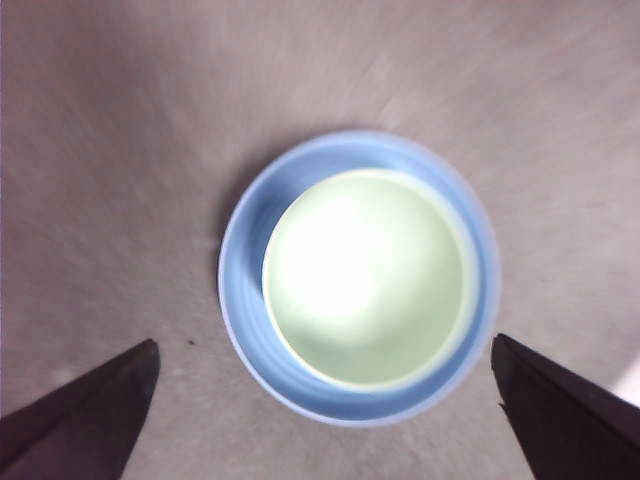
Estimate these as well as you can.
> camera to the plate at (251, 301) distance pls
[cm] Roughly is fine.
Around 32 cm.
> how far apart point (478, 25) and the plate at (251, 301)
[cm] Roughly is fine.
30 cm or so.
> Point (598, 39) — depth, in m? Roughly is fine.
About 0.41 m from the camera.
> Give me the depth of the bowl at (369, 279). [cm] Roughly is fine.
Maybe 34 cm.
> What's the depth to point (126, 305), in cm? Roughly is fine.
Close to 31 cm.
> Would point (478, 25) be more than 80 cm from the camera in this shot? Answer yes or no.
no
